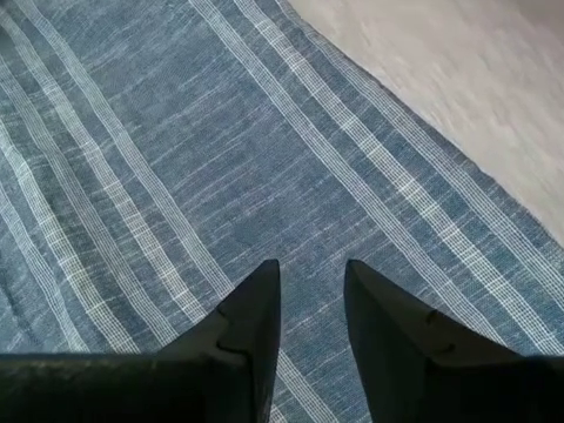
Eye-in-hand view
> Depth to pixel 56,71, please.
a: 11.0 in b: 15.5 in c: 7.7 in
c: 7.7 in
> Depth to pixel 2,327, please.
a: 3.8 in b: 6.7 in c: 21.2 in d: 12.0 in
b: 6.7 in
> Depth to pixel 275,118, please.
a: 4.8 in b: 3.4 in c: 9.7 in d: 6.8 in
d: 6.8 in
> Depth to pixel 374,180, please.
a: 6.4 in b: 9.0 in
a: 6.4 in
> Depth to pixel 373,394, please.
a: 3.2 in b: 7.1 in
a: 3.2 in
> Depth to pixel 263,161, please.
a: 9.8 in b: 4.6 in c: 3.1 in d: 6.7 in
d: 6.7 in
